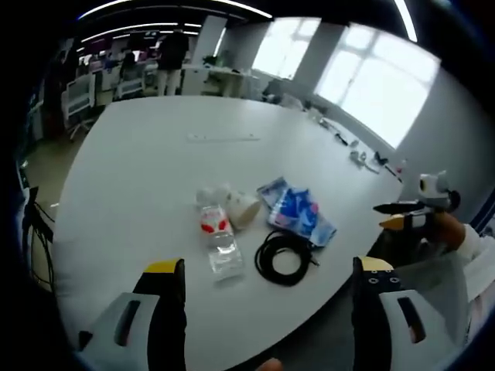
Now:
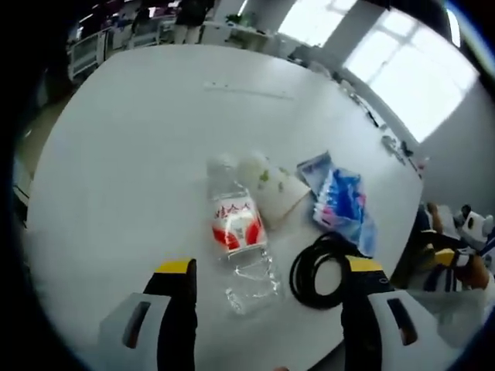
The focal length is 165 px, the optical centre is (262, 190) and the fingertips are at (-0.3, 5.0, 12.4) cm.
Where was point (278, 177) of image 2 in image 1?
[236, 196]
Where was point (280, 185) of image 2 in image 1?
[238, 200]
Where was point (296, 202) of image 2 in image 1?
[248, 209]
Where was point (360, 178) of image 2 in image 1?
[309, 191]
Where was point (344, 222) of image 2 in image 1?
[291, 222]
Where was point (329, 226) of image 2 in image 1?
[280, 225]
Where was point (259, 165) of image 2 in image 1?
[226, 190]
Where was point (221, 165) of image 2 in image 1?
[204, 193]
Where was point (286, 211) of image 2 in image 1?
[242, 214]
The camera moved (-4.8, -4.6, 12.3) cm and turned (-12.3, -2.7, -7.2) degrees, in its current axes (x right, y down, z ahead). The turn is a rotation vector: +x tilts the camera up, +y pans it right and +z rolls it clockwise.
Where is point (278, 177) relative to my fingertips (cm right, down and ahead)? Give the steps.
Same point in image 1: (236, 196)
Lens distortion: small
Corrected for the turn = (236, 196) rotated by (12.3, 2.7, 7.2) degrees = (245, 158)
Shift in x = 245 − 278 = -33 px
Pixels from centre = 245 − 262 = -17 px
Depth = (focal length × move right − pixels from centre × move ahead) / shift = (165 × (-4.8) − (-17) × 12.3) / (-33) = (-792 − (-209.1)) / (-33) = -582.9 / (-33) = 17.7 cm
Right of the camera ≈ 1.6 cm
Down from the camera ≈ -1.5 cm
Offset = (right, down, depth) − fingertips = (1.6, -1.5, 17.7) − (-0.3, 5.0, 12.4) = (1.9, -6.5, 5.3) cm
Would closing now pinch that exact spot? no
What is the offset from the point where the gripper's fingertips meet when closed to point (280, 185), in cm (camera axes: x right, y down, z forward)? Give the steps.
Same point in image 1: (238, 200)
Lens distortion: small
Corrected for the turn = (238, 200) rotated by (12.3, 2.7, 7.2) degrees = (247, 162)
Shift in x = 247 − 280 = -33 px
Pixels from centre = 247 − 262 = -15 px
Depth = (focal length × move right − pixels from centre × move ahead) / shift = (165 × (-4.8) − (-15) × 12.3) / (-33) = (-792 − (-184.5)) / (-33) = -607.5 / (-33) = 18.4 cm
Right of the camera = (x − centre x) × depth / focal length = (280 − 262) × 18.4 / 165 = 2.0 cm
Down from the camera = (y − centre y) × depth / focal length = (185 − 190) × 18.4 / 165 = -0.6 cm
Offset = (right, down, depth) − fingertips = (2.0, -0.6, 18.4) − (-0.3, 5.0, 12.4) = (2.3, -5.6, 6.0) cm
Would closing now pinch that exact spot? no
